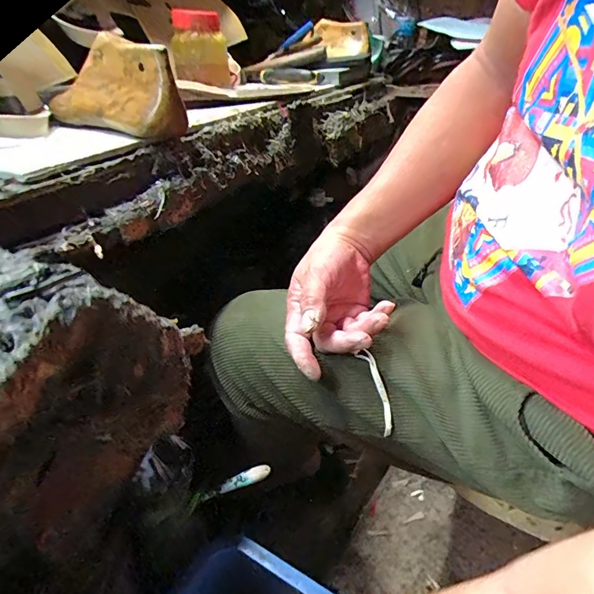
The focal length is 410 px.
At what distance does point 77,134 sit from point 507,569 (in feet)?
1.848

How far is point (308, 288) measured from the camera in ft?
1.213

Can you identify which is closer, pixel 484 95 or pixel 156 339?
pixel 156 339

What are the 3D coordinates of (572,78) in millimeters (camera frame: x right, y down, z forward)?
(159, -126, 234)

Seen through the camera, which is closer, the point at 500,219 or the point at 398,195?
the point at 500,219

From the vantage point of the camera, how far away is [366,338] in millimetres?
343

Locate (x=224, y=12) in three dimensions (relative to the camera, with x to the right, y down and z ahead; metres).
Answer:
(-0.130, -0.507, 0.723)

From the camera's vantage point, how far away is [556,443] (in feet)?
0.962

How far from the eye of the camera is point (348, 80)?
2.538 feet

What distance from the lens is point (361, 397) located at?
369 millimetres

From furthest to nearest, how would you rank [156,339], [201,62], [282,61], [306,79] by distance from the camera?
[282,61]
[306,79]
[201,62]
[156,339]

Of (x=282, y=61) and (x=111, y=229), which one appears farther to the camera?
(x=282, y=61)

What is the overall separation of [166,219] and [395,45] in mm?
946

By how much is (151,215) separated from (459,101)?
1.023ft

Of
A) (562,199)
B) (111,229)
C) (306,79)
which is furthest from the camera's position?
(306,79)

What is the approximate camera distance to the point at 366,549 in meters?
0.720

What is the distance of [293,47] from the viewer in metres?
0.843

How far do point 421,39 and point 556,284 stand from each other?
1.041m

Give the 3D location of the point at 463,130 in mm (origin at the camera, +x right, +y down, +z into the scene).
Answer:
(160, -160, 391)

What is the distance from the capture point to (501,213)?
30.0 centimetres

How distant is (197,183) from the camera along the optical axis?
424mm

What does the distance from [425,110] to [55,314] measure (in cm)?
39.5

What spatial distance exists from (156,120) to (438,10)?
0.985 meters
